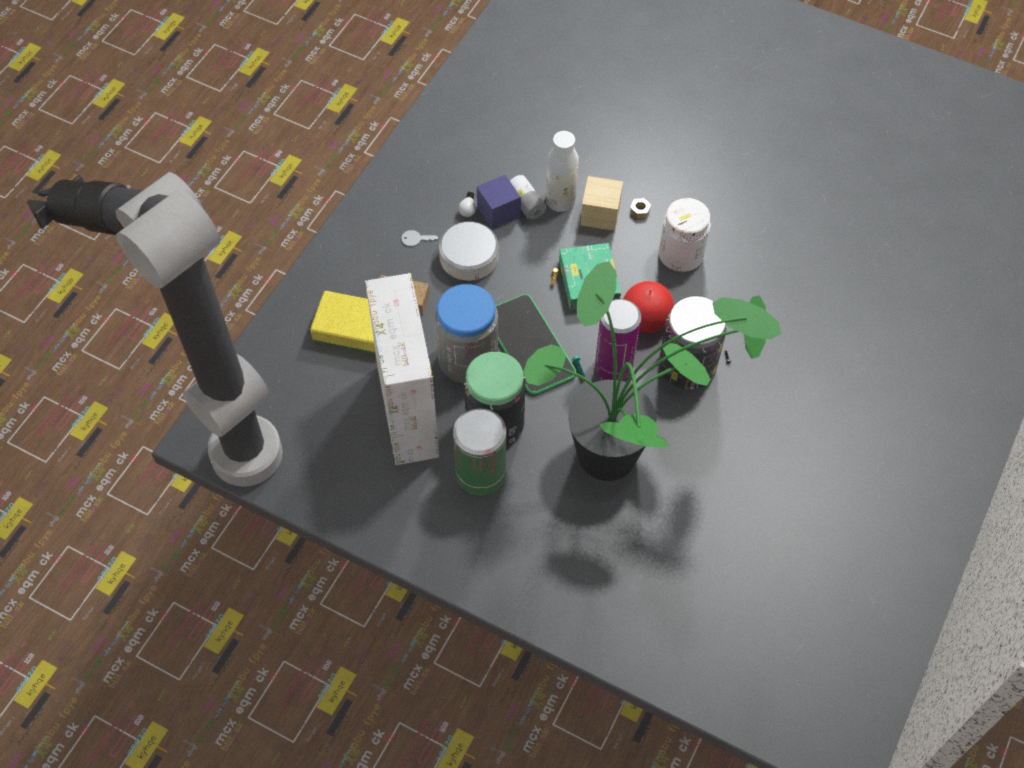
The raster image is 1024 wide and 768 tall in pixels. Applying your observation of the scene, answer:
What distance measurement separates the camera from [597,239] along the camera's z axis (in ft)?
6.63

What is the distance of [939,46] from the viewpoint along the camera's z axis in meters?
3.19

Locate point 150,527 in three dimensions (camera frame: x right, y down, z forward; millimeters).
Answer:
(-670, 266, 2556)

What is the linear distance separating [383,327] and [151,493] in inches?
42.36

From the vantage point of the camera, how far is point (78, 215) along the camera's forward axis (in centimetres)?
167.5

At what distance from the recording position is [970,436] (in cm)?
185.6

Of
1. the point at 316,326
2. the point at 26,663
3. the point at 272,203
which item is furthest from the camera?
the point at 272,203

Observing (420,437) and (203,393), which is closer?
(203,393)

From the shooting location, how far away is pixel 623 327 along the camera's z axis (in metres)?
1.78

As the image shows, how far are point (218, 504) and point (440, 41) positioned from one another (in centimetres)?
124.5

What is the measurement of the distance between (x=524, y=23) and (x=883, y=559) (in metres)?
1.04

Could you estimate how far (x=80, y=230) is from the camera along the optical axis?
114.29 inches

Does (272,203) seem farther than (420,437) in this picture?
Yes

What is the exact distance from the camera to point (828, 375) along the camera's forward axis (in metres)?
1.90

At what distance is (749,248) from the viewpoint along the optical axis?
2.01 metres

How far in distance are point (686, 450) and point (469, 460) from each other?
0.31m

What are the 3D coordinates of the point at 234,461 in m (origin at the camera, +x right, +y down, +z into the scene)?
(-0.360, 0.101, 1.790)
